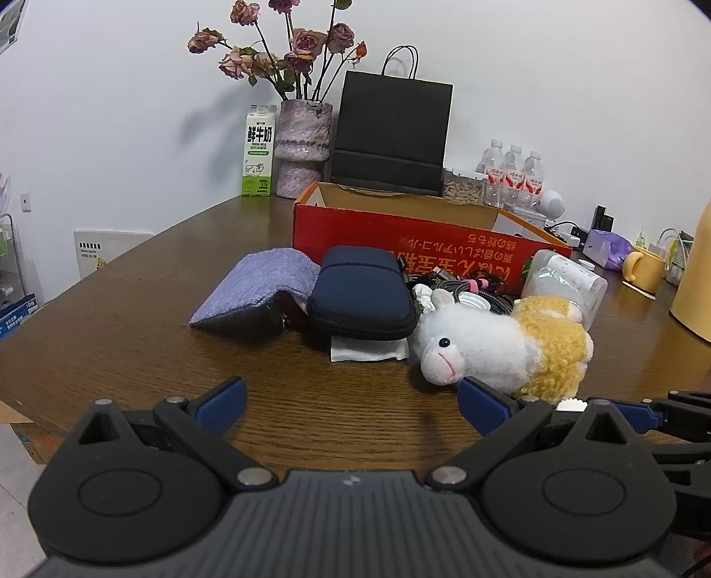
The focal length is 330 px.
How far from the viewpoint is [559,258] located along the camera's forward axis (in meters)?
0.30

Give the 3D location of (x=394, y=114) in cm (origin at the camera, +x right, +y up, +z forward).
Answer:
(9.5, 42.2, 68.5)

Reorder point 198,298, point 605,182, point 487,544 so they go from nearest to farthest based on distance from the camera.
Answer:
point 487,544 < point 198,298 < point 605,182

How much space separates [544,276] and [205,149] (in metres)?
0.92

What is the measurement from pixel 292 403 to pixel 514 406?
0.417 ft

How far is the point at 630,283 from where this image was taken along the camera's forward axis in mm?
528

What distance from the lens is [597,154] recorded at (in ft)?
2.49

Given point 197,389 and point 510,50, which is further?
point 510,50

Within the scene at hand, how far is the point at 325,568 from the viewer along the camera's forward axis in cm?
3.6

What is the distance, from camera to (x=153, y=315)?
0.815 ft

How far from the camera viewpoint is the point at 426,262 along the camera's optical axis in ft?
1.15

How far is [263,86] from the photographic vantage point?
2.473 feet

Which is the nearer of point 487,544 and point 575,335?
point 487,544

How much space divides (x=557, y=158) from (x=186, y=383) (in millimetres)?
1037

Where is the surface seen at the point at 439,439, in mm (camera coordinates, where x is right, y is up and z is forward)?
(49, -80, 171)

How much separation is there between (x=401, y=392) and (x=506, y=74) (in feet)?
3.04

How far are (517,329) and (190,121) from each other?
1.00 m

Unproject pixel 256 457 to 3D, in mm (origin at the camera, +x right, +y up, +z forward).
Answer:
(-49, -80, 148)

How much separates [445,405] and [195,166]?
95.6cm

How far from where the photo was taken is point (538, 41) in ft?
2.08

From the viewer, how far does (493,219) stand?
553mm

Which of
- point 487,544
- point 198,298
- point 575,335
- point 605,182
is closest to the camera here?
point 487,544

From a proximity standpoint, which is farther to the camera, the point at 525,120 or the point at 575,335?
the point at 525,120
